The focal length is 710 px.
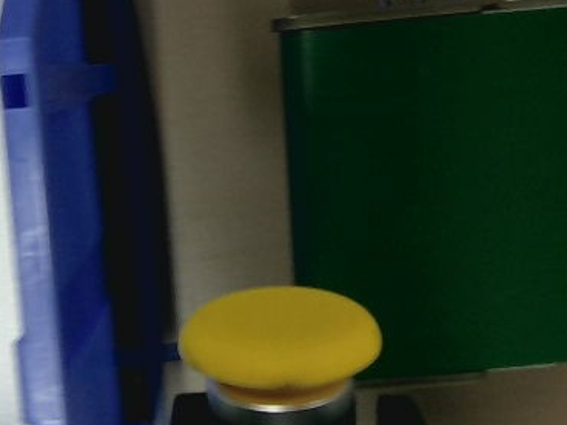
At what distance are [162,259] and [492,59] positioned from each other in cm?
19.0

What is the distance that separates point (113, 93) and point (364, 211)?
0.142m

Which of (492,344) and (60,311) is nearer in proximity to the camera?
(60,311)

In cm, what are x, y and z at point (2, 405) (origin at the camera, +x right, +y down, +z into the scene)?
(-13.9, 9.6, 35.2)

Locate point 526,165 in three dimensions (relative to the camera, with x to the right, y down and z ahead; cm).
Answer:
(10.1, -2.0, 30.2)

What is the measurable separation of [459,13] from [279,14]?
3.85 inches

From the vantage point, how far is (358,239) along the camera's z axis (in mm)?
304

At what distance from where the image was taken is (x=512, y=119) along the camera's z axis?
29.7 centimetres

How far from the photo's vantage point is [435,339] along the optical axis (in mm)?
315

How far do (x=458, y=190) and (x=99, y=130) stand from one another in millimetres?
177

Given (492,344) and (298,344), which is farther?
(492,344)

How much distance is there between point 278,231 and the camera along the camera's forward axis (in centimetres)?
37.3

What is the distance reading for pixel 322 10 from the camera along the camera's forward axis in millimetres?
349

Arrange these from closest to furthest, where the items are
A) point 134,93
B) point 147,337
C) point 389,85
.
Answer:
1. point 389,85
2. point 134,93
3. point 147,337

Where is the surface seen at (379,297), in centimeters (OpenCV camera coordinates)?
(4.1, 3.6, 30.9)

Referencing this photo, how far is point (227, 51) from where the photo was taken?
35.1 cm

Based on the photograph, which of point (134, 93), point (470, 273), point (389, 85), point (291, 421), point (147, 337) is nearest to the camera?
point (291, 421)

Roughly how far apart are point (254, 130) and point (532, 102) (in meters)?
0.133

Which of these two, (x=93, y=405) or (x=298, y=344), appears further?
(x=93, y=405)

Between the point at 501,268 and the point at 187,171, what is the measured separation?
0.518 ft

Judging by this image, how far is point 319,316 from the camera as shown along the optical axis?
15.2 centimetres

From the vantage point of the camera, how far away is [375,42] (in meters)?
0.285

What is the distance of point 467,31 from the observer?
28.6cm
